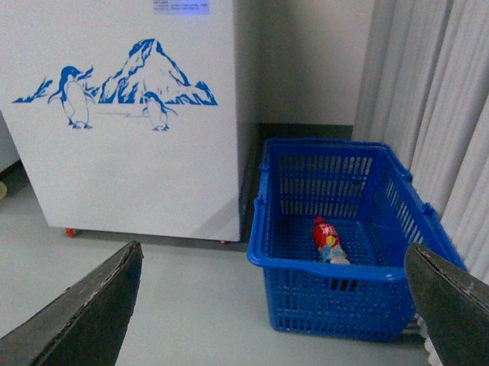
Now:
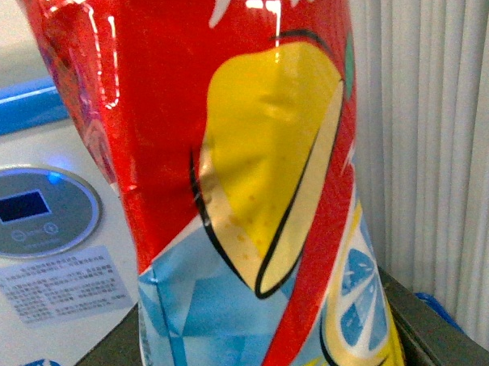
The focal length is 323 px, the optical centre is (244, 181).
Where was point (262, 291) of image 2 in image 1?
out of view
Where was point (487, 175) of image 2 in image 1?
out of view
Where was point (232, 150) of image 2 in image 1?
out of view
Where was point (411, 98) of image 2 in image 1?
out of view
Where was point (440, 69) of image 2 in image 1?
out of view
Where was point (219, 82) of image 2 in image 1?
out of view
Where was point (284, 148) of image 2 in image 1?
out of view
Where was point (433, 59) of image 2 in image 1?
out of view
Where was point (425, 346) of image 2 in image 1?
on the gripper
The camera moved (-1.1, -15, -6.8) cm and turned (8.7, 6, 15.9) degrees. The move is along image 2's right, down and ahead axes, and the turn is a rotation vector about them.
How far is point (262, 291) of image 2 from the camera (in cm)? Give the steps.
Match in image 1: out of view, so can't triangulate
Depth ≈ 6.2 cm
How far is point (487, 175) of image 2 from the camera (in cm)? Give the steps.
Match in image 1: out of view, so can't triangulate
Depth ≈ 41.5 cm
